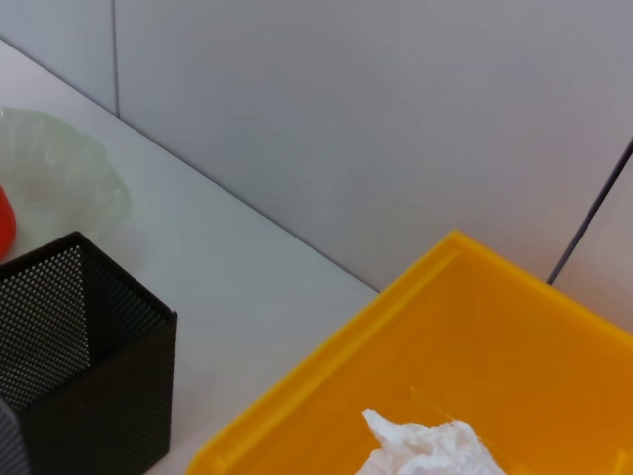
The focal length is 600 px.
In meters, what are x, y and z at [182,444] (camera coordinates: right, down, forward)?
(-0.077, 0.113, 0.330)

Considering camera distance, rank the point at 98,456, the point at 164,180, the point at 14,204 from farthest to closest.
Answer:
1. the point at 164,180
2. the point at 14,204
3. the point at 98,456

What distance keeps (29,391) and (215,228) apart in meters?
0.192

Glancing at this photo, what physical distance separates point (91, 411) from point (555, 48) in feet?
0.868

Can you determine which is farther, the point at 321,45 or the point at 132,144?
the point at 132,144

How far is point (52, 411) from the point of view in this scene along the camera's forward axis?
0.219 m

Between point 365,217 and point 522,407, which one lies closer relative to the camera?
point 522,407

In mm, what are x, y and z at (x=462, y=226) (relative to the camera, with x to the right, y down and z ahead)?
(86, -8, 372)

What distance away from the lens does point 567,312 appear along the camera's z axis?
293 mm

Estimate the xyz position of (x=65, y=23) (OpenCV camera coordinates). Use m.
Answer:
(-0.233, -0.195, 0.547)

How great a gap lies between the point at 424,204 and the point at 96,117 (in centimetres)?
33.2

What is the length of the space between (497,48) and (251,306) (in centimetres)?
22.5

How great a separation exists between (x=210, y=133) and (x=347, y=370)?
29.4 centimetres

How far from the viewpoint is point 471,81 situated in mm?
327

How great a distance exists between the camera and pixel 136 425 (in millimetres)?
275

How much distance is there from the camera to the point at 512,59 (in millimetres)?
308

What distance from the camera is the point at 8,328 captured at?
0.277m

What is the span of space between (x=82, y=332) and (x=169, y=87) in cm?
24.7

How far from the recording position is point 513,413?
13.28 inches

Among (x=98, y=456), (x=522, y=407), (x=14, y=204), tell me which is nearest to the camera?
(x=98, y=456)

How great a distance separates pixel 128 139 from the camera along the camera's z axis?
53.5cm

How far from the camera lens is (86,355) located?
0.328 m
